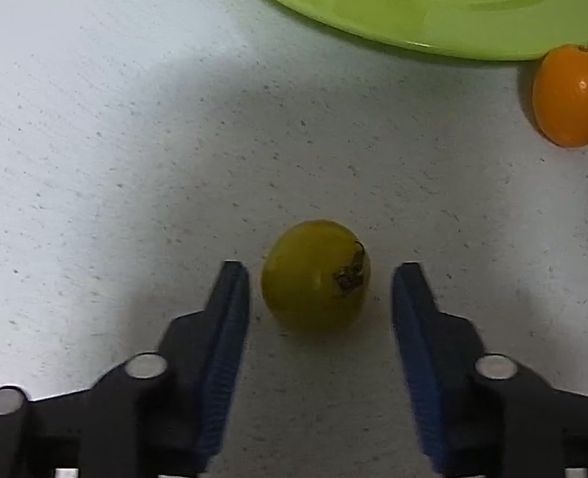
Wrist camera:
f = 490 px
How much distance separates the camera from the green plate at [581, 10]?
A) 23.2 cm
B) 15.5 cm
B
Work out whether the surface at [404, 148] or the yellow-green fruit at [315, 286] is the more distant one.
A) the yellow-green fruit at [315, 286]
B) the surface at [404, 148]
B
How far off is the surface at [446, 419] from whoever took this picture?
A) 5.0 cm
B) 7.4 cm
B
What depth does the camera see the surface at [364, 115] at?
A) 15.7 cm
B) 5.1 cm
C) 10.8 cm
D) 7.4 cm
A
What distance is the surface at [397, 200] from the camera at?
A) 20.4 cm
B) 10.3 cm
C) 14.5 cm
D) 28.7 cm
C
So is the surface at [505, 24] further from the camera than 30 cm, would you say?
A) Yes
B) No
B
